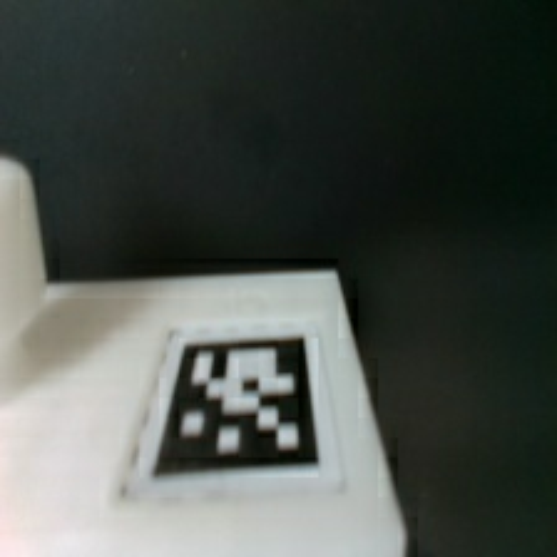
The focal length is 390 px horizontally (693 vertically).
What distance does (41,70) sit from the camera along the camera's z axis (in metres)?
0.08

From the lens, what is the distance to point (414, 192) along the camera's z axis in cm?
8.9

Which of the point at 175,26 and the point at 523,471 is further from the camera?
the point at 523,471

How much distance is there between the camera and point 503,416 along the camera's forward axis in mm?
101

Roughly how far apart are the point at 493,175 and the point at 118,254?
0.280 feet

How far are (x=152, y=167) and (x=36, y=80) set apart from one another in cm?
2.5

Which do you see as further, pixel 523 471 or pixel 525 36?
pixel 523 471

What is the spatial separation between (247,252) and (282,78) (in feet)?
0.08

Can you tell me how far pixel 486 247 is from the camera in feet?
0.30

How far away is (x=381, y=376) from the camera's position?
0.10 metres

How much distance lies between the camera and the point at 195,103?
8.3 cm

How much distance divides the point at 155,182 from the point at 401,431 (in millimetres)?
69

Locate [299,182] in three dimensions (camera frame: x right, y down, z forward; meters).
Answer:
(0.004, -0.012, 0.088)

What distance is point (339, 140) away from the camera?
8.6 cm

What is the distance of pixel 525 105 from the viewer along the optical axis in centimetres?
8.7

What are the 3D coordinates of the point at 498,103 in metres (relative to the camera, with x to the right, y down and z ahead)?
(0.047, -0.021, 0.086)

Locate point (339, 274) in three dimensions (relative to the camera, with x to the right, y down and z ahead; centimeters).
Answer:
(1.3, 0.0, 9.2)

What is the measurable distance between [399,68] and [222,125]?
0.126 ft

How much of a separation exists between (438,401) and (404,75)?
0.153 ft

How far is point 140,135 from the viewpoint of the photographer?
8.4 cm
